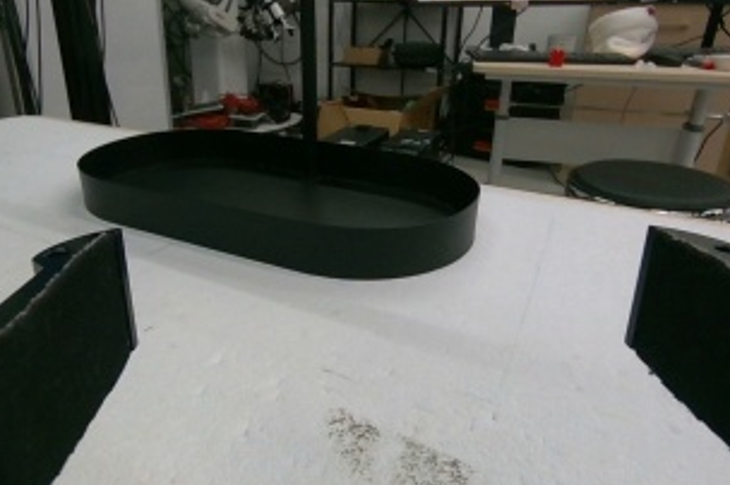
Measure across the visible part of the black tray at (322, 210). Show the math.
True size ~ 25.5 cm
Edge pixels: (80, 174), (473, 230)
Size in pixels = sqrt((473 - 80)**2 + (230 - 174)**2) = 397 px
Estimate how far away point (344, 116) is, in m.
2.61
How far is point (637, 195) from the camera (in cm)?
96.0
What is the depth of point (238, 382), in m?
0.20
